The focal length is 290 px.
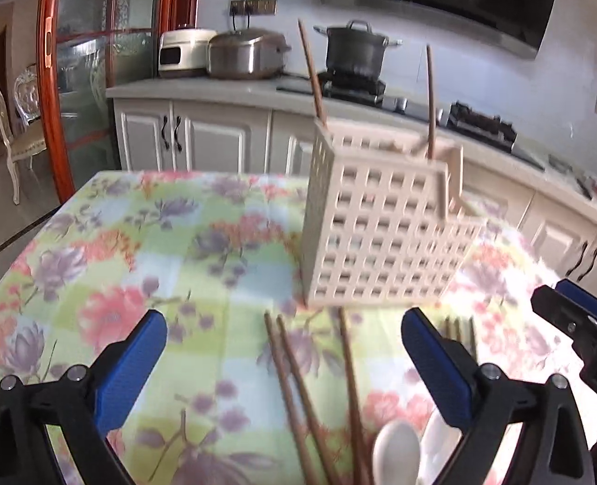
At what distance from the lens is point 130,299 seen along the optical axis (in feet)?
0.757

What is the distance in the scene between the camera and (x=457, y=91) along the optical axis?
0.936 m

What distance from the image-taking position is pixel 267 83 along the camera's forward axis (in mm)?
856

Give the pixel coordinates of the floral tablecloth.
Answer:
(100, 275)

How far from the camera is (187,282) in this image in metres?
0.260

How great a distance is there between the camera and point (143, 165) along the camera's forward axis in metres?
1.033

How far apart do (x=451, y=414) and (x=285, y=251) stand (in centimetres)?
26.3

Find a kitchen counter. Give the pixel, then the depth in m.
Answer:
[202, 87], 0.755 m

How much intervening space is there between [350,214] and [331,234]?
2.1 centimetres

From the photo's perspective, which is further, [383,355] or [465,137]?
[465,137]

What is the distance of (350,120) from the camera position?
640mm

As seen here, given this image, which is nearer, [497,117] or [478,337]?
[478,337]

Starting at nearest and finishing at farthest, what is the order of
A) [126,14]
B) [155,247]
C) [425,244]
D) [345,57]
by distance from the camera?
[425,244] < [155,247] < [345,57] < [126,14]

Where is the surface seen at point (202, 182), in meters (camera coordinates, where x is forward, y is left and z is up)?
(0.427, 0.151, 0.094)

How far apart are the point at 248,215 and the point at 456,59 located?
1.119 m

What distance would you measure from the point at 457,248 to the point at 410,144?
10.4cm

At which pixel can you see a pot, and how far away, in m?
(355, 49), 0.720 m

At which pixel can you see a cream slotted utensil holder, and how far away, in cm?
[378,229], 20.5 cm

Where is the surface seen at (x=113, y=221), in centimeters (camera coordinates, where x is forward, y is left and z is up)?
(31.9, 24.2, 2.5)

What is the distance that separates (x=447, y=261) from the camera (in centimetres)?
23.2

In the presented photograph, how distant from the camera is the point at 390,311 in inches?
10.33

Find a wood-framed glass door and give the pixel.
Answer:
(53,66)
